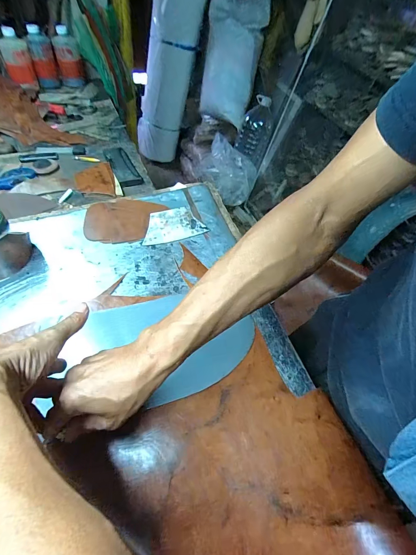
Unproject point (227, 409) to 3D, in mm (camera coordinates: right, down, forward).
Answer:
(25, 168, 368)

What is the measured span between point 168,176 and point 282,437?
83.60 inches

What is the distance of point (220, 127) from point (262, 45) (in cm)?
50.7

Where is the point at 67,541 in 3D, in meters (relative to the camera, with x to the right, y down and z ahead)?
(-0.050, 0.094, 0.103)

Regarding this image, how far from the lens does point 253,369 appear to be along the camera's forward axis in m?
0.40

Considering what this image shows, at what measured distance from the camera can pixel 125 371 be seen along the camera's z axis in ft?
0.92

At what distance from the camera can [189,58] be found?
1.86 m

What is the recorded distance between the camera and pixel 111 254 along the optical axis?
0.50 metres

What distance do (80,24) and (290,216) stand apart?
98.2cm

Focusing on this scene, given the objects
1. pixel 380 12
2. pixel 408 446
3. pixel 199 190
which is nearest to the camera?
pixel 408 446

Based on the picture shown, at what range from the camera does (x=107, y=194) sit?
0.62 meters

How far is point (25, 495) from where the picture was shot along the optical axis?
0.385 ft

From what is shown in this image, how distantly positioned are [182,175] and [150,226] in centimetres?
164.5

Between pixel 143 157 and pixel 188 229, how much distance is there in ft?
5.95

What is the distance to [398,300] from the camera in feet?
0.96

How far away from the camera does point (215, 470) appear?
1.076 ft

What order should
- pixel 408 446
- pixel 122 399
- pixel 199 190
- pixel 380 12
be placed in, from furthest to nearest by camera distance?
pixel 380 12, pixel 199 190, pixel 122 399, pixel 408 446

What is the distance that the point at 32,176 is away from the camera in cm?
63.6

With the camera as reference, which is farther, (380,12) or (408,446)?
(380,12)

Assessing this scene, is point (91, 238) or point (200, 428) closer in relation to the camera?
point (200, 428)

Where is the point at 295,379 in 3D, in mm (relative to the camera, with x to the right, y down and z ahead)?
(120, 139, 397)

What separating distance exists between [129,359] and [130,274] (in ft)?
0.72
